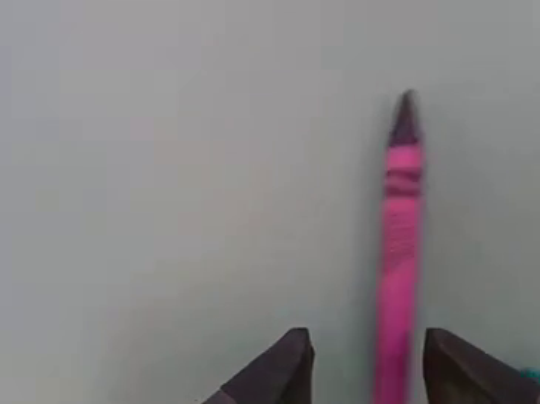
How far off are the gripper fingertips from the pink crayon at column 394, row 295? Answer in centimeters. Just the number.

1.4

